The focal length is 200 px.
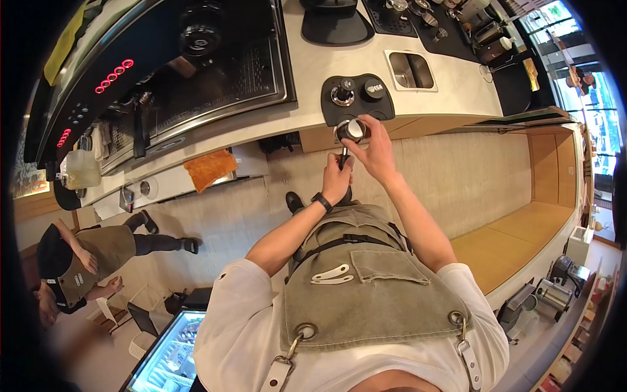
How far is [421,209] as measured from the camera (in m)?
0.408

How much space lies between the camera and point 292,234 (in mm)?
442

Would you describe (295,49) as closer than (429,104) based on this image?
Yes

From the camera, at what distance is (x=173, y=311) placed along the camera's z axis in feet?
4.273

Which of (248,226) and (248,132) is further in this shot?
(248,226)

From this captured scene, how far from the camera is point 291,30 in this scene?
0.470 meters

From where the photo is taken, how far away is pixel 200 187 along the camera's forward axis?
58.9 cm

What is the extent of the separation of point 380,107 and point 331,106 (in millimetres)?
141

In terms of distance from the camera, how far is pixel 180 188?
585mm

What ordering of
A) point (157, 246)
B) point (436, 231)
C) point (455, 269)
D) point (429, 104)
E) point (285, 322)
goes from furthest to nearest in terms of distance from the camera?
point (157, 246) → point (429, 104) → point (436, 231) → point (455, 269) → point (285, 322)

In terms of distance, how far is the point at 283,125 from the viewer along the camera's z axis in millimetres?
516

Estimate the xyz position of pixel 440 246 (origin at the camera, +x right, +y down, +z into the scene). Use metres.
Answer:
(0.261, 0.107, 0.377)

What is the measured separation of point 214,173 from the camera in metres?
0.603

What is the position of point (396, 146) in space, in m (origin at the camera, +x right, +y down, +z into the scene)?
(0.580, -0.395, 1.447)

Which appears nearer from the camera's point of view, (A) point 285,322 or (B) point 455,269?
(A) point 285,322

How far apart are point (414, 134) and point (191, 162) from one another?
4.975ft

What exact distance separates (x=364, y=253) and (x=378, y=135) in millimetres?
238

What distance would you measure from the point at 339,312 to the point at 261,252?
0.850 ft

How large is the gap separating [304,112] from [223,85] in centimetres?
23.0

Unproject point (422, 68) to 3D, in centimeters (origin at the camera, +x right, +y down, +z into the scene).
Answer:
(34.3, -43.9, 51.8)

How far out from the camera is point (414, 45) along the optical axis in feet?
1.644

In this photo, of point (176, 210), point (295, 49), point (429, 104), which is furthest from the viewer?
point (176, 210)

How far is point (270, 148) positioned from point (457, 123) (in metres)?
1.542
